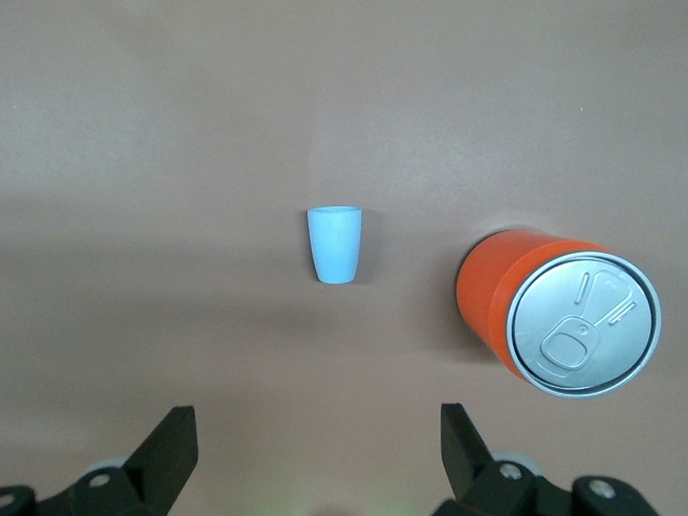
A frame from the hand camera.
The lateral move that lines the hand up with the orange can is 25 centimetres to the right.
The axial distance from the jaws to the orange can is 28 centimetres.
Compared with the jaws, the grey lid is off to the right.
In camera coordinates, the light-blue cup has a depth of 58 centimetres.
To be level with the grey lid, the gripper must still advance 28 centimetres.
